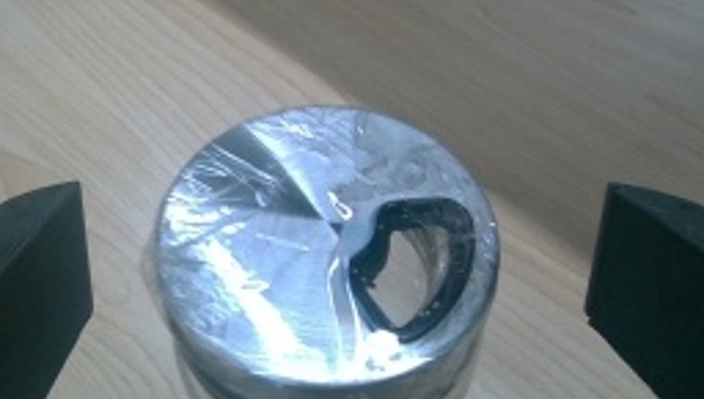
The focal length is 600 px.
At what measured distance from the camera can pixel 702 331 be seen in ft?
0.260

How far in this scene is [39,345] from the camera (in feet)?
0.248

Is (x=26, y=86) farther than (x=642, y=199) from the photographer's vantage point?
Yes

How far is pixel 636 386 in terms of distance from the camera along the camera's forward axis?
0.821 feet

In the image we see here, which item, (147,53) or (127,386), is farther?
(147,53)

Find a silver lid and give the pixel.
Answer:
[328,254]

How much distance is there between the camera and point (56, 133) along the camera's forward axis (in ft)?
1.110

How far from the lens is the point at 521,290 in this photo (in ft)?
0.910

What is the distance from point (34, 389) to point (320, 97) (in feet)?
0.979

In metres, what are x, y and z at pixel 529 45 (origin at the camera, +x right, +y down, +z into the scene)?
(0.112, -0.099, 0.393)

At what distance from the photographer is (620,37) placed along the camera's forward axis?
1.306ft

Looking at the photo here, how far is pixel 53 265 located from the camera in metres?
0.079

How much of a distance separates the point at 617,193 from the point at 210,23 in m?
0.369

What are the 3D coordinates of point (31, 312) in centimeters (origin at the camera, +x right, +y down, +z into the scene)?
(-4.1, 1.4, 7.3)

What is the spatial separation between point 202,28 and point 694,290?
380mm

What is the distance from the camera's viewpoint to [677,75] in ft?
1.222

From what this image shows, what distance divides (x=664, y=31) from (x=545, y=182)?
0.540 feet

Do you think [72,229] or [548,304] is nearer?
[72,229]
